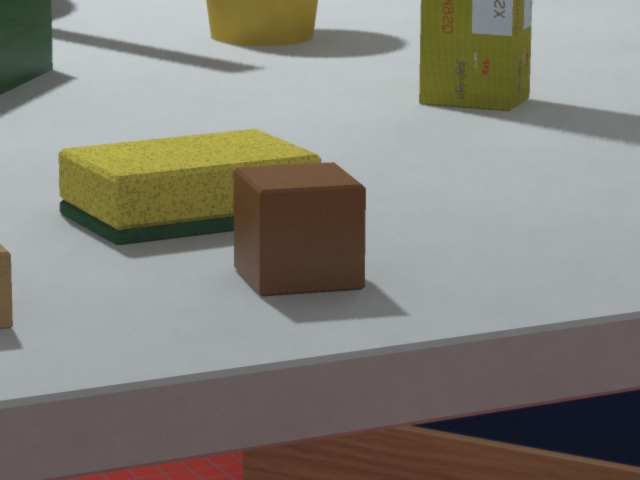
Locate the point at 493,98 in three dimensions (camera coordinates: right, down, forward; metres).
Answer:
(0.087, -0.071, 1.245)

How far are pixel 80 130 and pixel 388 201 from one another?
0.666 ft

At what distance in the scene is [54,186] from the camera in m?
1.079

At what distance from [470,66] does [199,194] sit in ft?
0.952

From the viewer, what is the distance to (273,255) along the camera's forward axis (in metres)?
0.906

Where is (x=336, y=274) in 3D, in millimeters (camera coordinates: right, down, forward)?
(6, 13, 915)

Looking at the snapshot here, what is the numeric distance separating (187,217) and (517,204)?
5.91 inches

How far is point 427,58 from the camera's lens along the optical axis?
4.108 feet

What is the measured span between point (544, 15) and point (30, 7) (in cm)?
37.0

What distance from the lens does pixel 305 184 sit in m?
0.909

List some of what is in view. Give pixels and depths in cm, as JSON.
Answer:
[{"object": "block", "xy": [299, 228], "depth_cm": 90.6}]

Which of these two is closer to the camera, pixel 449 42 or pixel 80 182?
pixel 80 182

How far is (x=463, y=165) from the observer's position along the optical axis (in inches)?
44.26

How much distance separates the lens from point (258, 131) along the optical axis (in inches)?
41.69

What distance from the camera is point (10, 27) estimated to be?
50.54 inches

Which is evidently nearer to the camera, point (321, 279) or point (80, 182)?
point (321, 279)

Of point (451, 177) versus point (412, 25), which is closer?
point (451, 177)

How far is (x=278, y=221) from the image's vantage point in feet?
2.964
